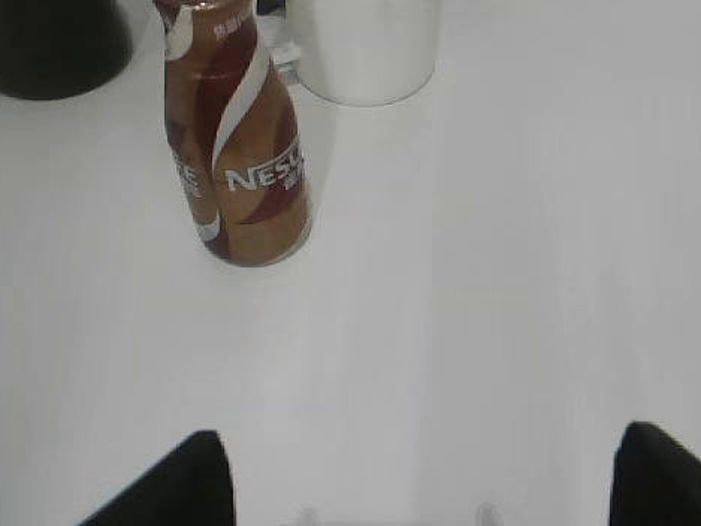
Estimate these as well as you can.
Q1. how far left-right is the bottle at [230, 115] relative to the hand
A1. left by 2.9 in

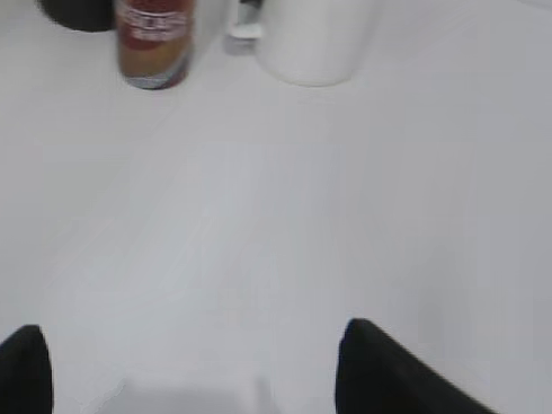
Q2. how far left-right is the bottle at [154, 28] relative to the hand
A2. left by 0.9 in

